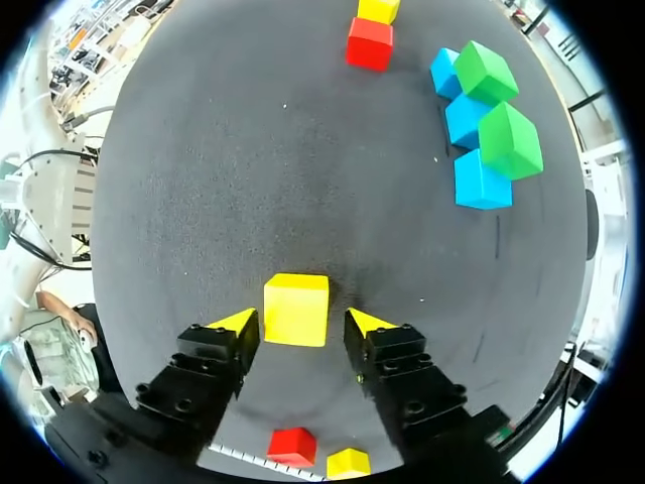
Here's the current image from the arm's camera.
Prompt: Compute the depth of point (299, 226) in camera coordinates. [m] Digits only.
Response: 0.121

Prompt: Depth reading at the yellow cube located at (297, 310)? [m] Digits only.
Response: 0.091

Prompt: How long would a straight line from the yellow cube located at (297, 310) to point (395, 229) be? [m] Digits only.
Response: 0.071

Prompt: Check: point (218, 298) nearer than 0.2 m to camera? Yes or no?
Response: yes

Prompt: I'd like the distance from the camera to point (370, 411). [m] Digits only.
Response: 0.118

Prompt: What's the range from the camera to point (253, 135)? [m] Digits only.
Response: 0.122

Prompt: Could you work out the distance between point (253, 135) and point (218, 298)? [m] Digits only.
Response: 0.108

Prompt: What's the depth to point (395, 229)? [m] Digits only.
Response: 0.116

